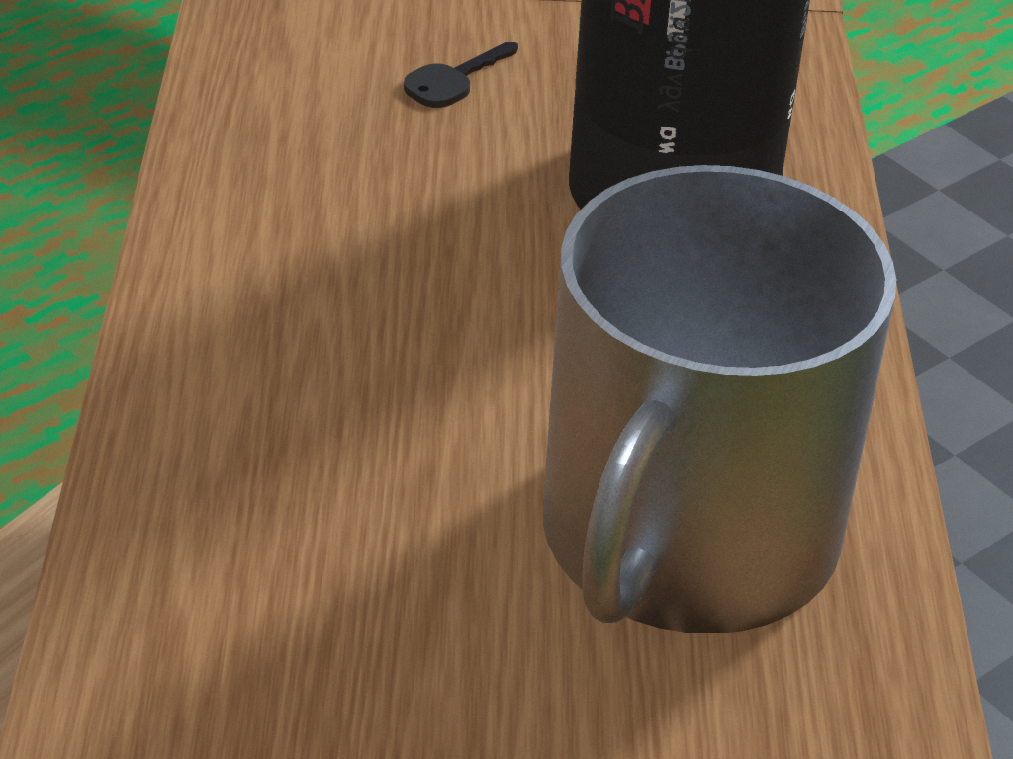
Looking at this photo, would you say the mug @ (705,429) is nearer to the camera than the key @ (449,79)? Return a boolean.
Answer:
True
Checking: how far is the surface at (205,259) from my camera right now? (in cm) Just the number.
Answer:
70.2
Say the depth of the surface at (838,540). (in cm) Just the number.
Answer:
59.2
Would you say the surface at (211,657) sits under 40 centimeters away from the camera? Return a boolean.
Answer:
False
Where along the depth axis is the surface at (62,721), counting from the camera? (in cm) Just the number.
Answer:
55.3
